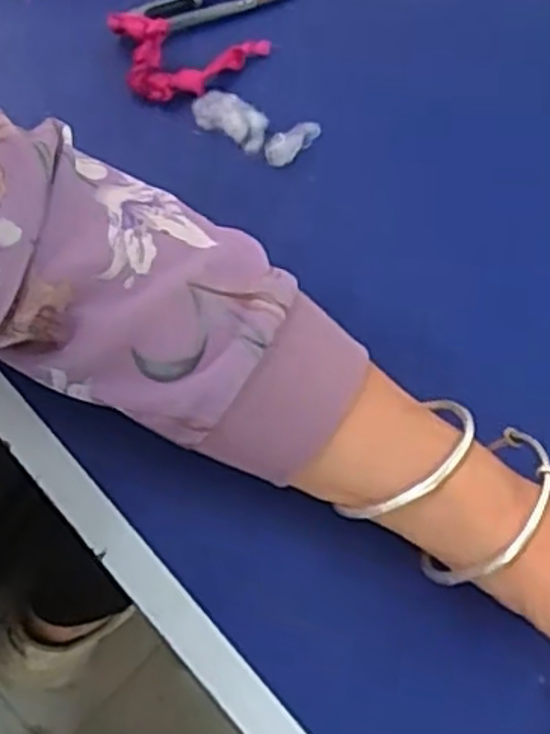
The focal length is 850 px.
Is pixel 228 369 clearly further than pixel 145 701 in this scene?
No

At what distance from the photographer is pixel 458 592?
1.198ft

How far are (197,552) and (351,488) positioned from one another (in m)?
0.07

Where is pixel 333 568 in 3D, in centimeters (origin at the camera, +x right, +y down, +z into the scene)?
(2.4, 8.3, 36.4)

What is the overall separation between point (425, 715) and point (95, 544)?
0.15m

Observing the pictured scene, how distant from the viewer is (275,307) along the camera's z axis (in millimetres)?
332

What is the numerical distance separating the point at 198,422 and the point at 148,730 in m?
0.62

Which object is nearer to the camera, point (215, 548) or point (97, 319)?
point (97, 319)

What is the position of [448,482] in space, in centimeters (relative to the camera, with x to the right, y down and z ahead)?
(6.5, 4.3, 33.0)

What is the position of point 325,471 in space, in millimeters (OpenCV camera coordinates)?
(20, 41, 344)

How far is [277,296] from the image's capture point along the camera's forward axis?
1.098ft

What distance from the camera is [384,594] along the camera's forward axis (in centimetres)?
36.3

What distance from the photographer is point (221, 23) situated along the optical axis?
1.446 feet

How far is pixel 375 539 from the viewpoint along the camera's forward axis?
363mm

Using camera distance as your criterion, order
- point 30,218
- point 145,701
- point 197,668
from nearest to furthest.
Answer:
1. point 30,218
2. point 197,668
3. point 145,701

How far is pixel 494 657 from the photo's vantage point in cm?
36.5

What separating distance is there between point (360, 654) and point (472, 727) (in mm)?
51

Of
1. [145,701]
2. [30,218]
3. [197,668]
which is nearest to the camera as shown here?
[30,218]

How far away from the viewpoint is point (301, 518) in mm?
366

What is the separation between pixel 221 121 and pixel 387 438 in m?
0.19

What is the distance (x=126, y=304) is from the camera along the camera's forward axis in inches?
12.99

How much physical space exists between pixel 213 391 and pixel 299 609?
10.3 centimetres

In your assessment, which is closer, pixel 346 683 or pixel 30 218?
pixel 30 218
